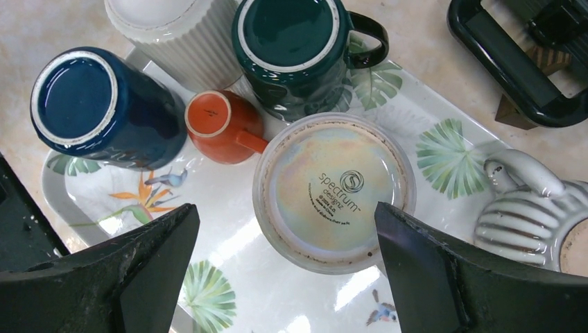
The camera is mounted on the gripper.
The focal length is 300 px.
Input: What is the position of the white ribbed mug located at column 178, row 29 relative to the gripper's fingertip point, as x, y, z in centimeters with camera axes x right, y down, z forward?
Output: (-7.4, -11.4, 5.2)
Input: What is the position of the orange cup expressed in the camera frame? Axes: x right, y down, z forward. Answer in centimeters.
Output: (-5.4, -3.8, 23.1)
